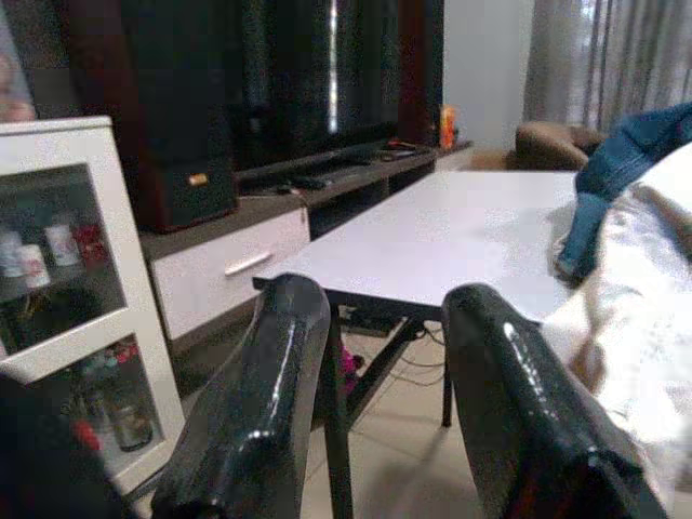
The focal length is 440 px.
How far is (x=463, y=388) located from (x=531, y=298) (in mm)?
347

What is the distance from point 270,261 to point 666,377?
965 mm

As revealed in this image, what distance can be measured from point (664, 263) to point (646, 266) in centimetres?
1.4

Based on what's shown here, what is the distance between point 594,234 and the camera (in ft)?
1.338

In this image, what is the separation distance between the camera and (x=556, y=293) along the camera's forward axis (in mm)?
406

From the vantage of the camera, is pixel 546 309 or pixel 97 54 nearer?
pixel 546 309

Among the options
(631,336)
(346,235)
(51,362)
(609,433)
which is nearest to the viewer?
(609,433)

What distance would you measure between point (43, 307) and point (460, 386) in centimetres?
96.0

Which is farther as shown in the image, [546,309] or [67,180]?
[67,180]

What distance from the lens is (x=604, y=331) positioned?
0.296 meters

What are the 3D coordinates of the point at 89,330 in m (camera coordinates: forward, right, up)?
(0.855, -0.510, -0.141)

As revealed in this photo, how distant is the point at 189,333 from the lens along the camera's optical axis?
987mm

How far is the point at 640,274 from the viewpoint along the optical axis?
0.322 meters

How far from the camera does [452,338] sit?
0.315 ft

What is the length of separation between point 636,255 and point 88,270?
0.909 metres

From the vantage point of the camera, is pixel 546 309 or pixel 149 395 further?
pixel 149 395

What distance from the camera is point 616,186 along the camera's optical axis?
0.466 metres

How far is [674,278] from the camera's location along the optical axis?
0.315m

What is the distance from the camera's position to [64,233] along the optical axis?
2.757 feet

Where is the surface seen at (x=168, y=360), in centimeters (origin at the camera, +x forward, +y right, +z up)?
(97.1, -40.2, -22.7)

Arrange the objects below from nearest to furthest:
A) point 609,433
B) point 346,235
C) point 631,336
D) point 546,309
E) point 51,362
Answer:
point 609,433
point 631,336
point 546,309
point 346,235
point 51,362

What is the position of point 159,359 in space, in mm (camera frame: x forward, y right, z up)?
(952, -413, -220)

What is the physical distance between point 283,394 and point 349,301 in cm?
38.8
